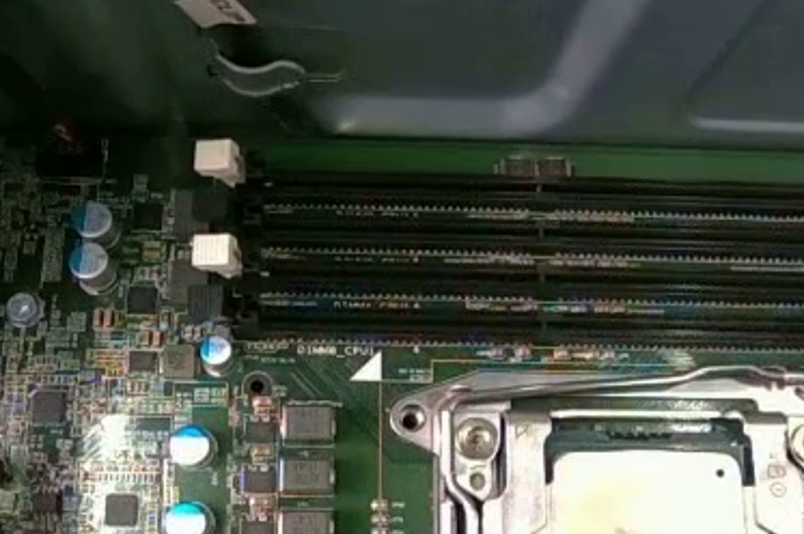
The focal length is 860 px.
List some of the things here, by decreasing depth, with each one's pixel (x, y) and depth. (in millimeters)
1. blue-topped capacitor: [91, 220], 176 mm
2. blue-topped capacitor: [93, 268], 174 mm
3. blue-topped capacitor: [218, 356], 171 mm
4. blue-topped capacitor: [188, 446], 167 mm

